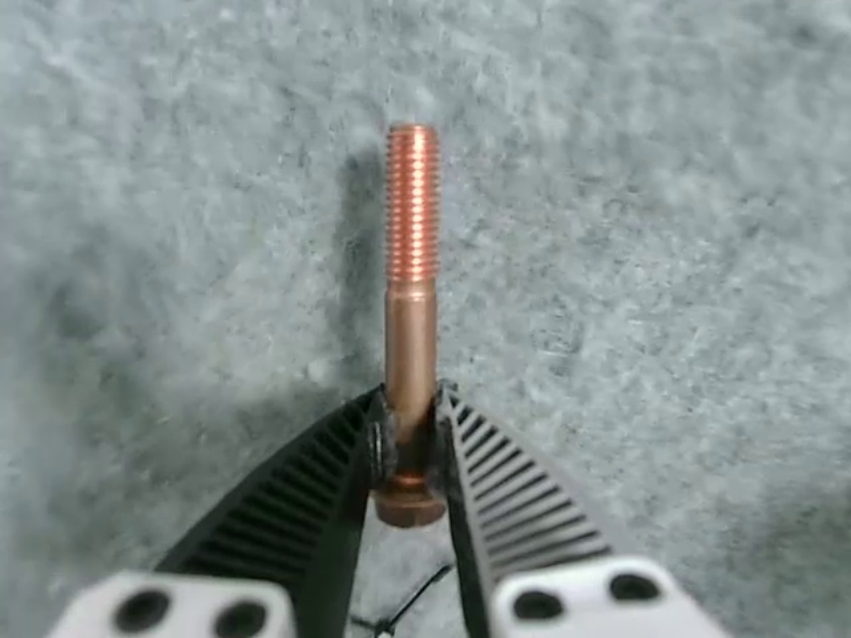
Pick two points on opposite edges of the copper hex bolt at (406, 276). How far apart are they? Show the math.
True size ≈ 7.8 cm
Edges: (404, 124), (410, 526)
Apparent size = √((410 − 404)² + (526 − 124)²) = 402 px
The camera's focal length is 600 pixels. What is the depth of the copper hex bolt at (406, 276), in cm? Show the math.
Distance from the camera = focal length × true size ÷ apparent size = 600 × 7.8 ÷ 402 = 11.6 cm
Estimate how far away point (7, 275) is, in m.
0.139
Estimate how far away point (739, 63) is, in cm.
11.4
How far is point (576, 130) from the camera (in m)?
0.120
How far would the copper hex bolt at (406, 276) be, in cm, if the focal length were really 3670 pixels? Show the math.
Distance from the camera = focal length × true size ÷ apparent size = 3670 × 7.8 ÷ 402 = 71.2 cm
